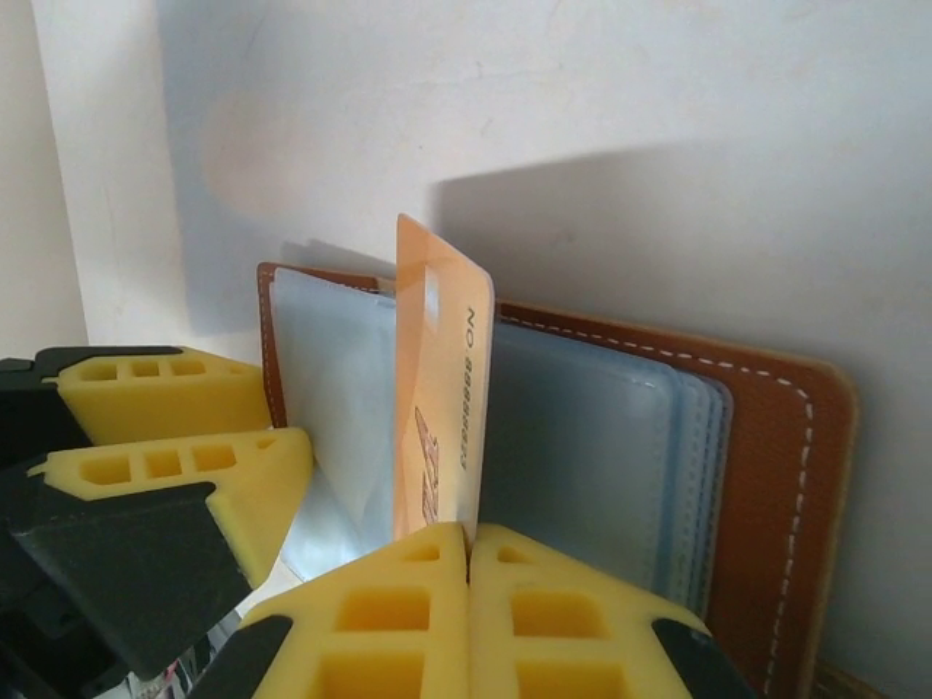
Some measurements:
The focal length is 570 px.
**Question:** What movement along the gripper's own three axes takes its tips to the brown card holder at pixel column 784, row 488?
**Answer:** right: 4.0 centimeters / up: 2.4 centimeters / back: 1.2 centimeters

**Question:** What movement along the gripper's own three axes takes its tips to the tan card at pixel column 444, row 294?
**Answer:** left: 0.4 centimeters / up: 4.0 centimeters / forward: 1.3 centimeters

